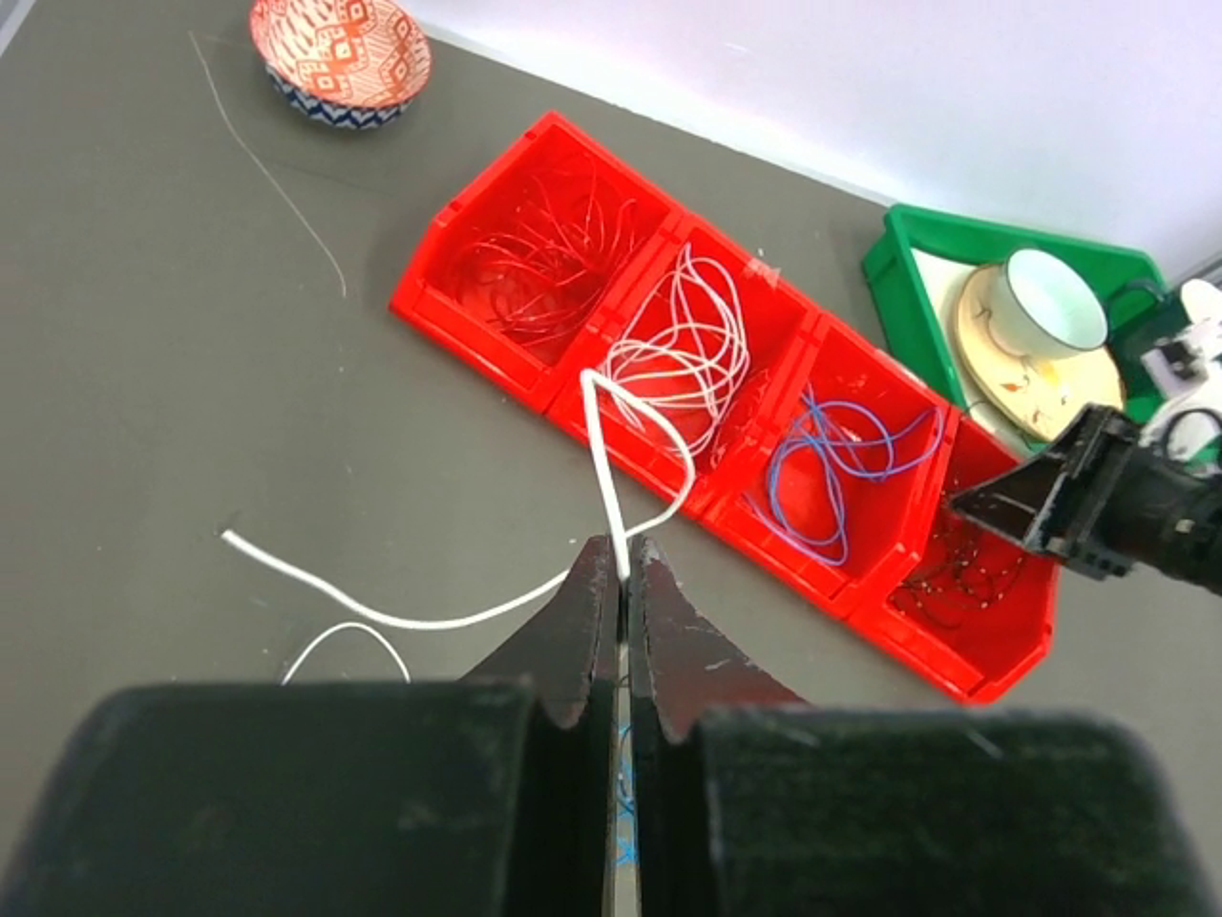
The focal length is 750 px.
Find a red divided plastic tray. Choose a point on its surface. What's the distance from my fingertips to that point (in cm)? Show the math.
Where the fingertips would meet: pixel (625, 556), depth: about 14.9 cm
Red divided plastic tray: pixel (795, 354), depth: about 50.8 cm
Forward = object depth - fingertip depth = 50.8 - 14.9 = 35.9 cm
Right of the fingertips: about 11.8 cm
Down from the fingertips: about -9.1 cm
Total distance = sqrt(forward^2 + right^2 + down^2) = sqrt(35.9^2 + 11.8^2 + (-9.1)^2) = 38.9 cm
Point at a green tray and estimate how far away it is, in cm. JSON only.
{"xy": [951, 237], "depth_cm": 70.1}
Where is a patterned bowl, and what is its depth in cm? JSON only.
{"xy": [350, 62], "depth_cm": 54.6}
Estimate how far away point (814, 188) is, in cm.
72.7
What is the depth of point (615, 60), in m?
0.666
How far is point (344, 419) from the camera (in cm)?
45.7
